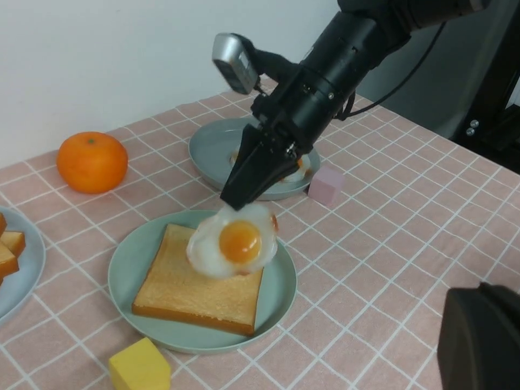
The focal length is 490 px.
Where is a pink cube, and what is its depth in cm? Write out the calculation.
Pixel: (326, 180)
Edges: (312, 178), (339, 192)
Span in pixels = sqrt((339 - 312)^2 + (192 - 178)^2) = 30 px
Real span: about 4.1 cm
Distance = focal length * real span / span in pixels = 490 * 4.1 / 30 = 67.0 cm
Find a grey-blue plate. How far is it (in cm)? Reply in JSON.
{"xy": [21, 282], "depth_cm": 45.8}
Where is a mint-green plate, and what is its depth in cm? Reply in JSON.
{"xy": [182, 337], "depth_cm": 44.9}
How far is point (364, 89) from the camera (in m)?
1.282
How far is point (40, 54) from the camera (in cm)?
55.9
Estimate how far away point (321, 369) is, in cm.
46.5
